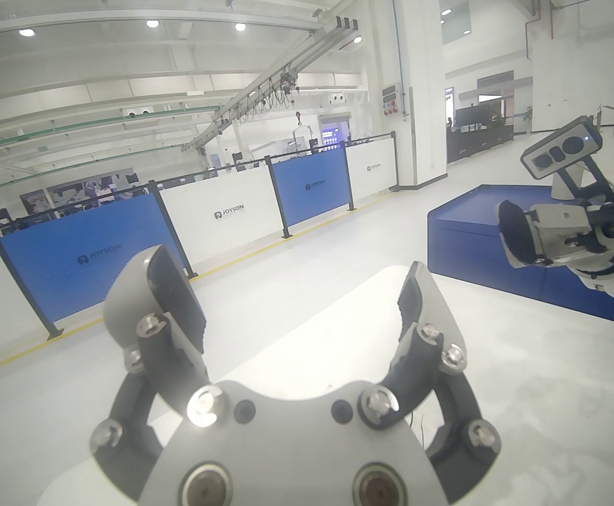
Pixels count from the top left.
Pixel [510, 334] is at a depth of 0.44 m.
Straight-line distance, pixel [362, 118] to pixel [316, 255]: 4.20 m.
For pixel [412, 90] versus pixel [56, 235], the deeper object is pixel [412, 90].
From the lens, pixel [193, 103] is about 4.95 m away.
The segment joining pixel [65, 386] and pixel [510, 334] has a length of 2.53 m.
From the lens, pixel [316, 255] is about 2.73 m away.
